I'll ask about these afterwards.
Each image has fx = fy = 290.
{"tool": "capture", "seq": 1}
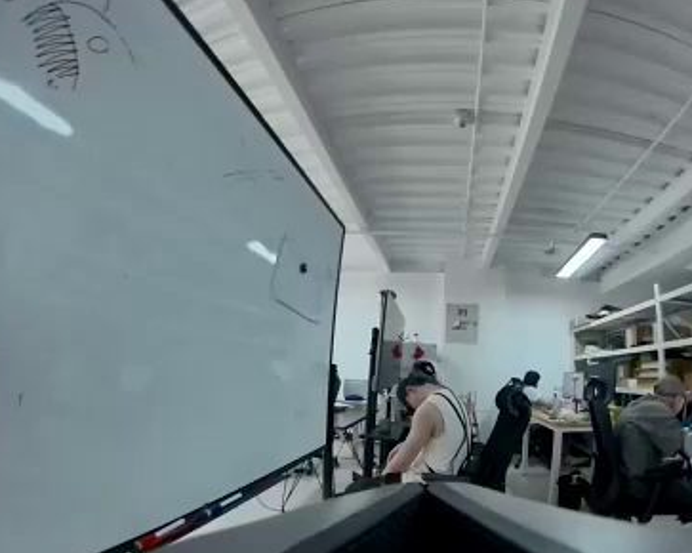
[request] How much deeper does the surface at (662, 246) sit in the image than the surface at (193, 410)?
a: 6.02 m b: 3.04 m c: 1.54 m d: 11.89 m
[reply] c
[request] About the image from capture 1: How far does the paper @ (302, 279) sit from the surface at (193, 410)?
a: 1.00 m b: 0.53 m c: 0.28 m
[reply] b
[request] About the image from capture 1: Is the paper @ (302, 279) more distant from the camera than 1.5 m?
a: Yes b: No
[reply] b
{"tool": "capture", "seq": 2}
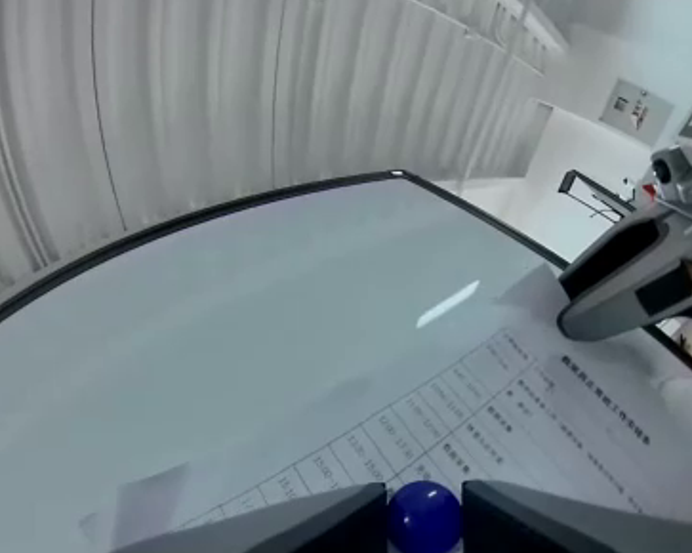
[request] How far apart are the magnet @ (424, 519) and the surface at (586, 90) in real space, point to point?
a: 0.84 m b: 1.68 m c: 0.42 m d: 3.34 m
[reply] d
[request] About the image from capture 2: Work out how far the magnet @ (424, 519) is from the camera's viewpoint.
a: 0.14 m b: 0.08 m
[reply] b
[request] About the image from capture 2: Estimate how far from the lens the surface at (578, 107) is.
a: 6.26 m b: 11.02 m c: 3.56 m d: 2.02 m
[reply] d
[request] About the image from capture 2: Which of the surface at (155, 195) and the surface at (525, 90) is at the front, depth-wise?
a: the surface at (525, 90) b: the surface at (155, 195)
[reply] b
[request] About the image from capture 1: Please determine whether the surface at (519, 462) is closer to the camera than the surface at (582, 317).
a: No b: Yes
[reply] b
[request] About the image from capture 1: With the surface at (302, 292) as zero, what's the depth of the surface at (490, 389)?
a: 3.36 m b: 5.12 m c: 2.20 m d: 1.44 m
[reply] c
